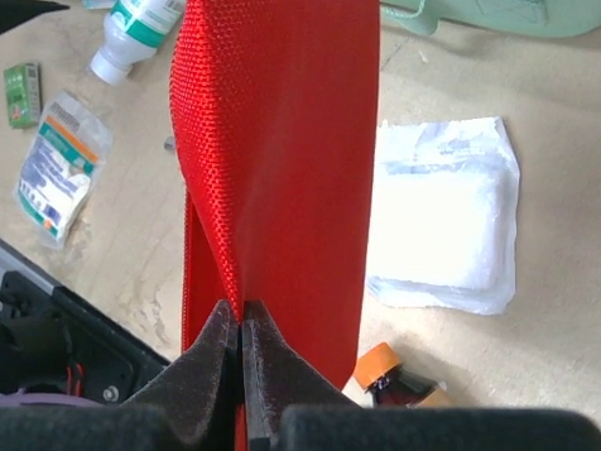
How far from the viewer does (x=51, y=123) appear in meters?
0.50

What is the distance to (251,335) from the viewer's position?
11.2 centimetres

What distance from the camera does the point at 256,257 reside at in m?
0.13

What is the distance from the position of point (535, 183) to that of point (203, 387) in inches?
10.91

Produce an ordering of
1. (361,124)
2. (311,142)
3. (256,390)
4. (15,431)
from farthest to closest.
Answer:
(361,124) > (311,142) > (256,390) > (15,431)

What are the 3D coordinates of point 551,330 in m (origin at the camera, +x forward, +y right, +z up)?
(0.312, 0.136, -0.058)

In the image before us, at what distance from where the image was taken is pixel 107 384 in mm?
460

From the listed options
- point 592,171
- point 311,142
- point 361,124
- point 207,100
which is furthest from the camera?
point 592,171

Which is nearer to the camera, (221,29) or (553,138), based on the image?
(221,29)

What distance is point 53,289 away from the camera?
0.50 m

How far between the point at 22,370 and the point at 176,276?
0.490 feet

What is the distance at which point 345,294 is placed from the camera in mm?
192

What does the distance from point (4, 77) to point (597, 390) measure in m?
0.55

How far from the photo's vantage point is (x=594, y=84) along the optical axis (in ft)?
1.00

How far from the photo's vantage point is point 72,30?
0.49 metres

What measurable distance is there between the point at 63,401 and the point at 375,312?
0.968 feet

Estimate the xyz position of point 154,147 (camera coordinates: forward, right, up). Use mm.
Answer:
(448, -121, 65)

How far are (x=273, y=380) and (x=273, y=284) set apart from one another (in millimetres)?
60

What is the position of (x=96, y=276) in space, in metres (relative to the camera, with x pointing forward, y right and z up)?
(0.483, -0.186, -0.046)

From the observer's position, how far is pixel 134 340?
1.505 feet

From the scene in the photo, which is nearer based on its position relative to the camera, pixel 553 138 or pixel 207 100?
pixel 207 100

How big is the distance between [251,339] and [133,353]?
14.89 inches

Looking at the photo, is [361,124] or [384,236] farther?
[384,236]
